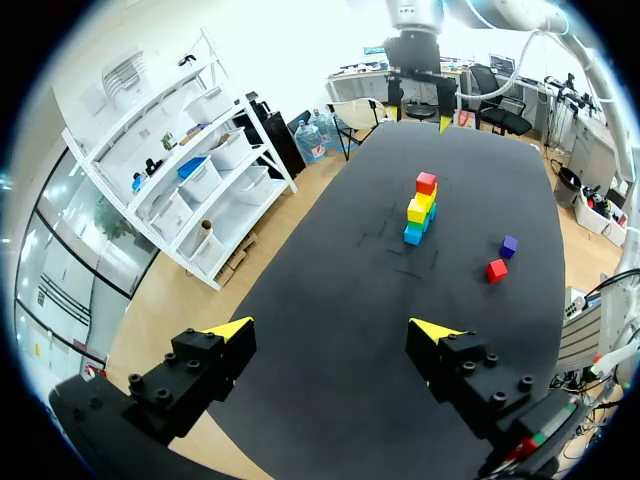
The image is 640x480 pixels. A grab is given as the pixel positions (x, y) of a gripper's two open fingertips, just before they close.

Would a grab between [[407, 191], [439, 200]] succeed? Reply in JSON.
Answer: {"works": true}

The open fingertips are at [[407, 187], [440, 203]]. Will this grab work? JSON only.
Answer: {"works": true}

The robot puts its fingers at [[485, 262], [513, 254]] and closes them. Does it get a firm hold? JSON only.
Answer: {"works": false, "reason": "slips"}

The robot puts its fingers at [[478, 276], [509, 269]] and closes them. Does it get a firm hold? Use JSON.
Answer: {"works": true}

